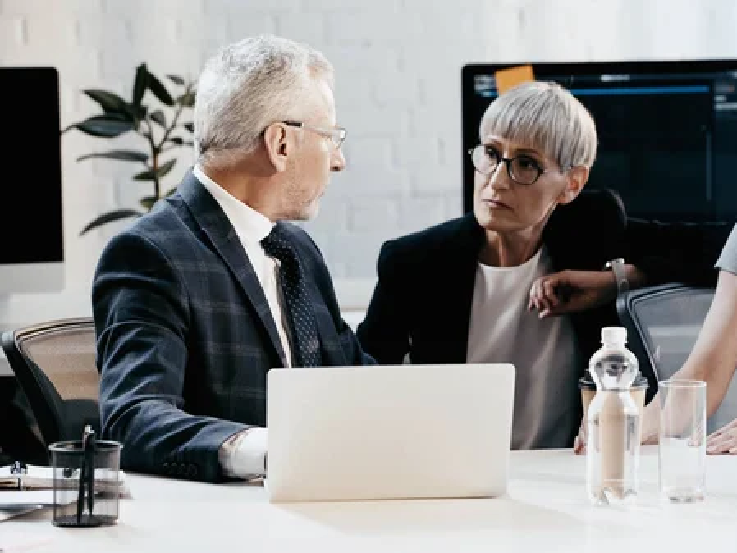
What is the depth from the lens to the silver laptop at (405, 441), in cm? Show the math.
Opposite edges: (268, 435), (511, 430)
Actual size across the line of sight ~ 30.9 cm
Size in pixels = sqrt((511 - 268)**2 + (435 - 430)**2) = 243 px
Focal length ~ 2150 px
Distance from the camera = focal length * actual size / size in pixels = 2150 * 30.9 / 243 = 273.4 cm
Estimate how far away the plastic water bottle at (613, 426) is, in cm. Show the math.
Opposite edges: (613, 326), (613, 504)
Actual size across the line of sight ~ 22.8 cm
Size in pixels = 504 - 326 = 178 px
Distance from the camera = focal length * actual size / size in pixels = 2150 * 22.8 / 178 = 275.4 cm
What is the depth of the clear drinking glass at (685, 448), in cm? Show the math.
Opposite edges: (683, 379), (682, 501)
Actual size across the line of sight ~ 15.8 cm
Size in pixels = sqrt((683 - 682)**2 + (501 - 379)**2) = 122 px
Distance from the camera = focal length * actual size / size in pixels = 2150 * 15.8 / 122 = 278.4 cm
